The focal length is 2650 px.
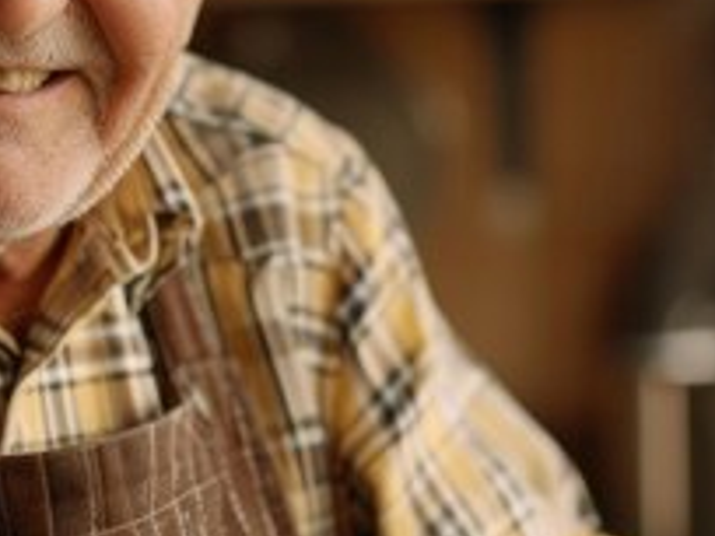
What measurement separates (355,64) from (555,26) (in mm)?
358

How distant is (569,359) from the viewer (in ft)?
13.0

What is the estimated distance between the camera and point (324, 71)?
12.3ft

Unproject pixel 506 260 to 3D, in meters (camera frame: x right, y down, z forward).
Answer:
(0.22, -0.01, 3.94)

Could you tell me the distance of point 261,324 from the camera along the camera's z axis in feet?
5.33

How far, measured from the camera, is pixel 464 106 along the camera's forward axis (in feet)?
12.8

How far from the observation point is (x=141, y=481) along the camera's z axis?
148 cm

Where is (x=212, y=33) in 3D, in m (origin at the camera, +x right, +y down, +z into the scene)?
(-0.21, -0.33, 3.73)

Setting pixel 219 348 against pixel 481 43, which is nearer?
pixel 219 348

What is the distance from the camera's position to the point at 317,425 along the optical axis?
162 centimetres

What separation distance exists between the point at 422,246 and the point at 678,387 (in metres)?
0.55

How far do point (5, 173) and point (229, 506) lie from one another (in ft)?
0.85

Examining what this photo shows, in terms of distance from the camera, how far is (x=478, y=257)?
3.92 m

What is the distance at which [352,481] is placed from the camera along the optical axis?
1.63m

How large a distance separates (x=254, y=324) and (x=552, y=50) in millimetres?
2382

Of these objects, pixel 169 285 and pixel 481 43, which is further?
pixel 481 43

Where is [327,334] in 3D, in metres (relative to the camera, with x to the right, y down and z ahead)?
(-0.02, 0.04, 1.64)

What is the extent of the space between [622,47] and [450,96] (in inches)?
11.1

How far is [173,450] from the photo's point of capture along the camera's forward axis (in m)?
1.52

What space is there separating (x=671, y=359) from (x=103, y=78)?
228cm
